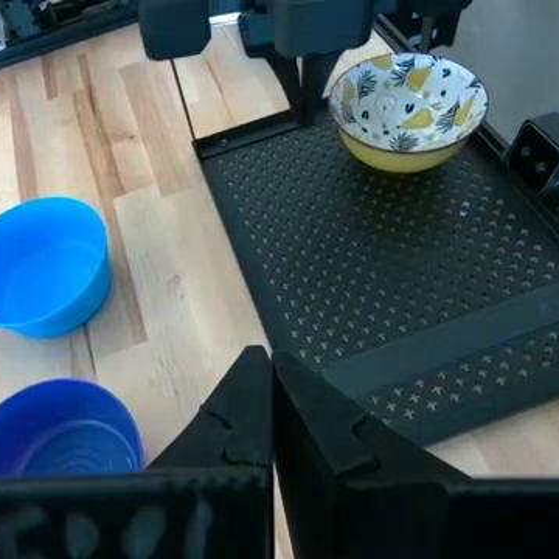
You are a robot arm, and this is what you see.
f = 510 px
Sliding the blue bowl @ (33, 280) over to the patterned bowl @ (406, 100) would move it in the image in this vertical direction: up.
If the patterned bowl @ (406, 100) were picked up and set down at the blue bowl @ (33, 280), it would have traveled across the image to the left.
